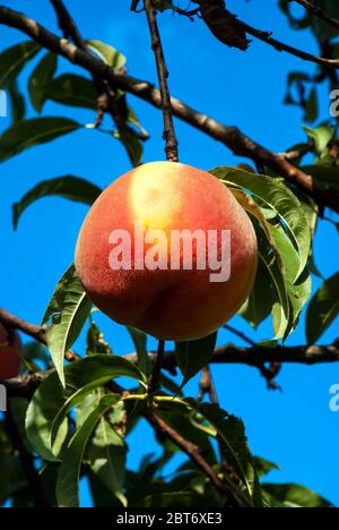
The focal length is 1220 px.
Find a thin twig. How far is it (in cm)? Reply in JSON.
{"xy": [196, 459], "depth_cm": 63.5}
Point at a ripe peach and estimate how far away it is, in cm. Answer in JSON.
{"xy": [166, 284], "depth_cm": 46.0}
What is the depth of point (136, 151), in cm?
76.4
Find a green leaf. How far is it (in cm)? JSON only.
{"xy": [66, 317], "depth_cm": 52.0}
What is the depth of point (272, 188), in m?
0.502
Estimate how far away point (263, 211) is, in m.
0.510
